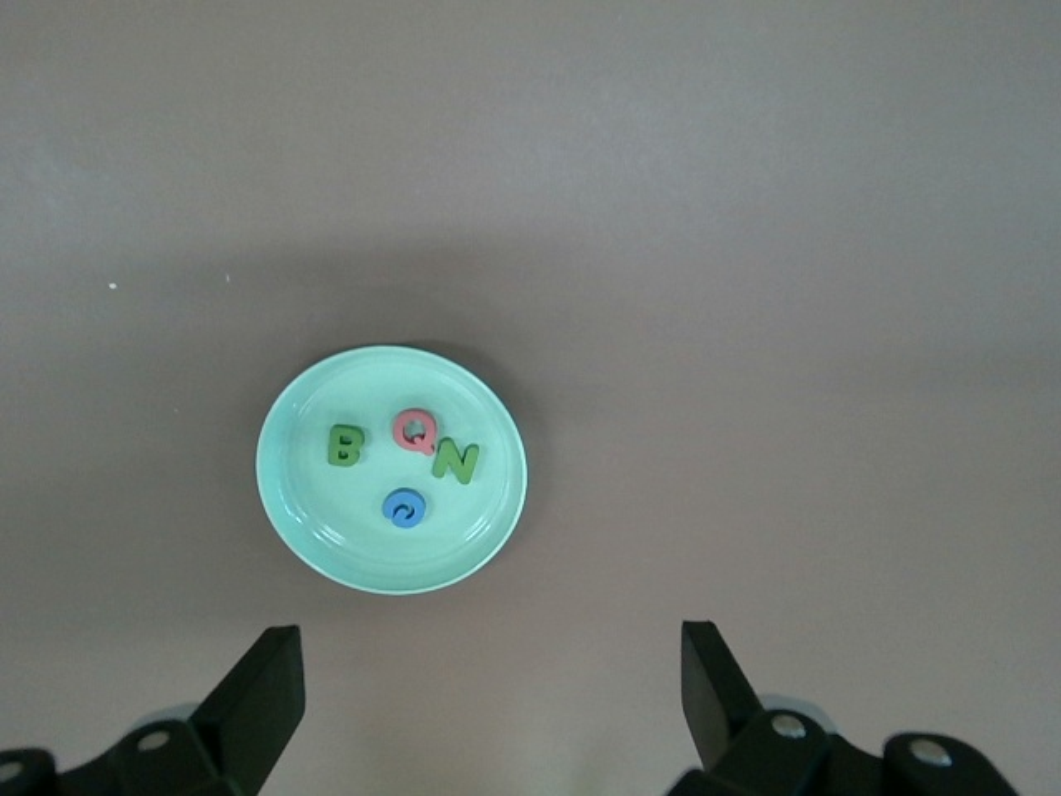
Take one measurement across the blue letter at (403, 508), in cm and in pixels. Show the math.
Actual span ≈ 3.2 cm
Edges: (383, 508), (425, 508)
Span in pixels = 425 - 383 = 42 px
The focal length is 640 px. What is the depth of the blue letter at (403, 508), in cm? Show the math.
Distance = focal length · actual span / span in pixels = 640 · 3.2 / 42 = 48.8 cm
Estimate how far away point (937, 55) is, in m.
0.423
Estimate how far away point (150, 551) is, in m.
0.511
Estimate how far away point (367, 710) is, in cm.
56.3
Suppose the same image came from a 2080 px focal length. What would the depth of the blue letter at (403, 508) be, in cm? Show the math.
Distance = focal length · actual span / span in pixels = 2080 · 3.2 / 42 = 158.5 cm
